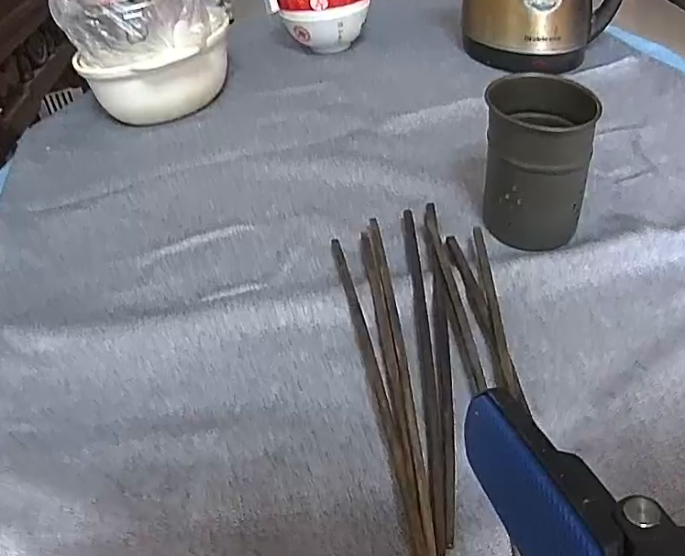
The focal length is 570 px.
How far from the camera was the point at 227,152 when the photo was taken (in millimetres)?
516

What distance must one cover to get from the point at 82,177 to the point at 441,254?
0.36m

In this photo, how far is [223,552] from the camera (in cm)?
24.6

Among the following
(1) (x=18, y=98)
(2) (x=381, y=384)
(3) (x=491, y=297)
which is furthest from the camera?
(1) (x=18, y=98)

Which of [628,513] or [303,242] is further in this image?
[303,242]

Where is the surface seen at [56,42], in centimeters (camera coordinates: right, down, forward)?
(-44.3, -37.6, 75.5)

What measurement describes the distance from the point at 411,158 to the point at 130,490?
34.4 cm

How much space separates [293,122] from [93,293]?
0.879 feet

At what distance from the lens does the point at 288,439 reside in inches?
11.67

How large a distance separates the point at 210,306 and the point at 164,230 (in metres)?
0.10

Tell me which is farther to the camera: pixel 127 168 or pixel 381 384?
pixel 127 168

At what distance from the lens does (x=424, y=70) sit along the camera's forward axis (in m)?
0.61

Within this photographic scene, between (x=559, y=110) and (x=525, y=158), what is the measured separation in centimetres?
6.6

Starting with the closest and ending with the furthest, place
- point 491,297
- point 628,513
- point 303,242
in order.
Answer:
point 628,513
point 491,297
point 303,242

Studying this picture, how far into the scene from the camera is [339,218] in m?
0.43

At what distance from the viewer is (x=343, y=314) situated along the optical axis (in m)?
0.36

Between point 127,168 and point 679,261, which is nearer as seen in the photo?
point 679,261

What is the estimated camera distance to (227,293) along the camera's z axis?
0.38 meters

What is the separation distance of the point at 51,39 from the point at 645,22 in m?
2.65

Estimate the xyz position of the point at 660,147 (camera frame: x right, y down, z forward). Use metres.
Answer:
(0.310, -0.114, 0.467)

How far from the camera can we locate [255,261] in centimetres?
40.2

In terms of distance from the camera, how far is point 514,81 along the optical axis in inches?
14.64

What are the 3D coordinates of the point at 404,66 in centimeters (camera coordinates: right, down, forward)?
(7.9, -24.0, 61.9)
